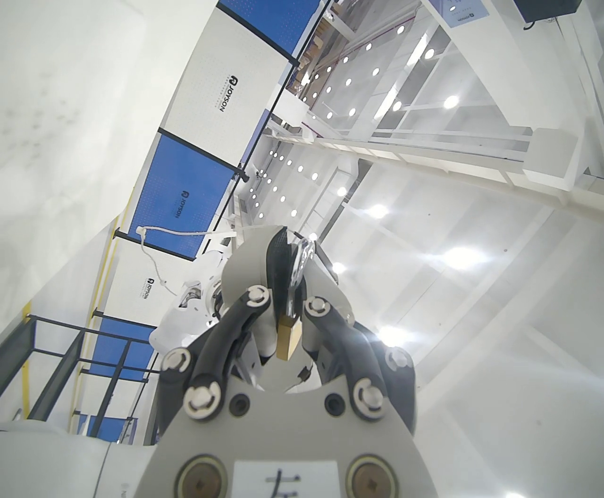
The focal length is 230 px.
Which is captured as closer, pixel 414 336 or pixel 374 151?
pixel 414 336

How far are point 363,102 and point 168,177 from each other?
1013.4 cm

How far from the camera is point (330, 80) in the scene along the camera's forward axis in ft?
39.141

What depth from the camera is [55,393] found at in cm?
144.8

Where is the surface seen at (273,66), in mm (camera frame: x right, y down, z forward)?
(-226, -2059, 2466)

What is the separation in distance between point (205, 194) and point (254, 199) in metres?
12.205

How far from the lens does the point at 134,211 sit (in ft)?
9.719

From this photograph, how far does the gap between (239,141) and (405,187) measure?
6.465 m

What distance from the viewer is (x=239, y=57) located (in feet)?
7.802

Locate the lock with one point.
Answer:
[289,339]

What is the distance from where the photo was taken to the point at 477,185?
539.3 cm

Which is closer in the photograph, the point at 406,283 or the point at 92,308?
the point at 92,308

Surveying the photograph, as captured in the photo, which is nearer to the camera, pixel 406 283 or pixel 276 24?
pixel 276 24

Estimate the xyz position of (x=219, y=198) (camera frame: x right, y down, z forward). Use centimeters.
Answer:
(-99.9, -67.9, 304.7)

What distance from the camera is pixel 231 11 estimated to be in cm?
216.8

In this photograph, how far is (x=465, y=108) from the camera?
6163 millimetres

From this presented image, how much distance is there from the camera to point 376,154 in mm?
8073

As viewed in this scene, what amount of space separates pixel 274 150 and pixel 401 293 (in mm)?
11078
